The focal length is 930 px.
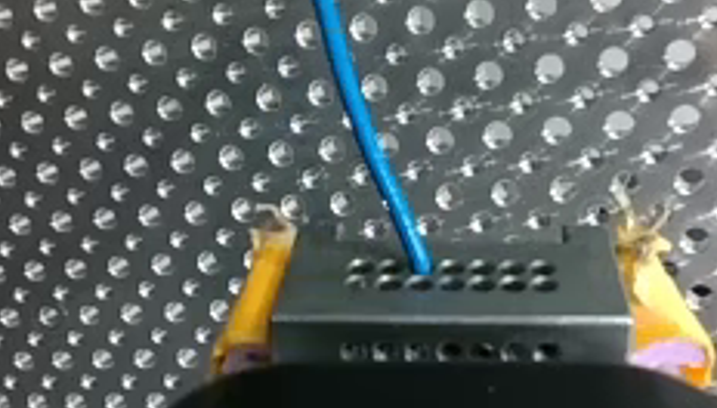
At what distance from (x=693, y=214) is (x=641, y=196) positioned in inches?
0.69

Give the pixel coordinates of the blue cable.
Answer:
(329,29)

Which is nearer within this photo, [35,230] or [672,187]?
[672,187]

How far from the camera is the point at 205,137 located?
349mm

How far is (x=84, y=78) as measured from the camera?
1.171ft

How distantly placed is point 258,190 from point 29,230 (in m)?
0.11

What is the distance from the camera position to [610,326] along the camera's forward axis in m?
0.10

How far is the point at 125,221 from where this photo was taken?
0.37 metres

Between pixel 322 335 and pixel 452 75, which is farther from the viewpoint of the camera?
pixel 452 75

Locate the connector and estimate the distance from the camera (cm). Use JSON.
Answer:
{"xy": [452, 310], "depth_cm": 10.7}

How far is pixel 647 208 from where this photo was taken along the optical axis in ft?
0.96

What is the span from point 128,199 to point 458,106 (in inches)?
5.42

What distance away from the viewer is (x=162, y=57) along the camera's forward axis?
1.134 ft

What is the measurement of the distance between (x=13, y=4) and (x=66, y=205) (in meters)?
0.08

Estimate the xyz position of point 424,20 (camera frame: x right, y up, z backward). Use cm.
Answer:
(2.2, 6.0, -30.5)

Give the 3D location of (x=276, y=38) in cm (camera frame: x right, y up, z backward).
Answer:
(-2.8, 5.6, -32.3)

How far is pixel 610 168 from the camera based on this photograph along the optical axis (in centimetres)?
29.3

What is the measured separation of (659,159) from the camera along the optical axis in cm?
28.7

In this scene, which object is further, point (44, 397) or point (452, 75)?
point (44, 397)
